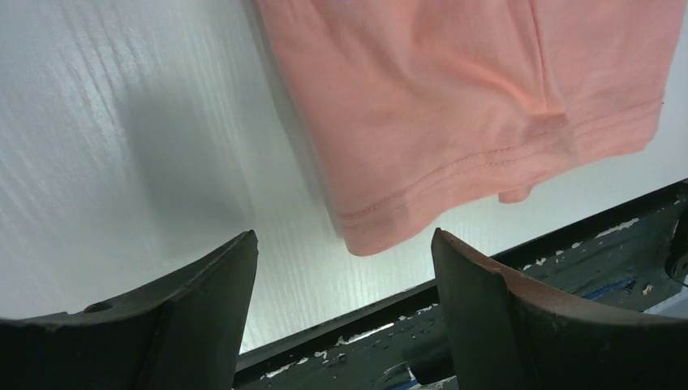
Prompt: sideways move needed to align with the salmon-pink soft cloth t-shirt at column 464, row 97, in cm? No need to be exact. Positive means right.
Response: +5

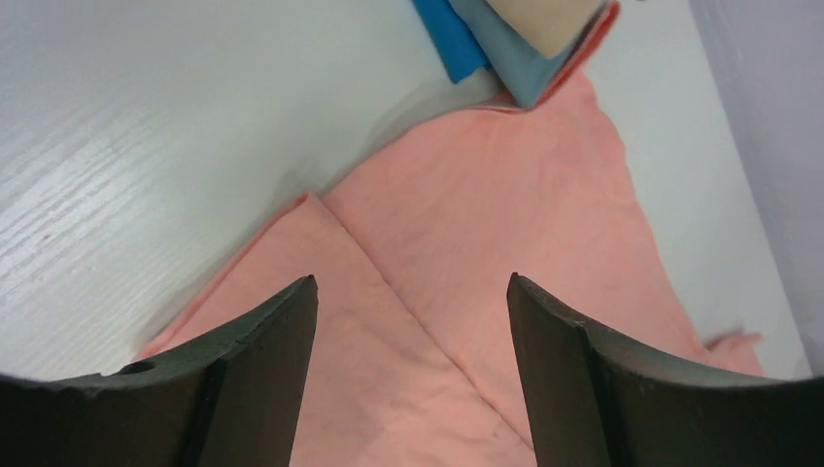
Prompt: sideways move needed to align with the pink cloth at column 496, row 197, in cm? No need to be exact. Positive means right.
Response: +6

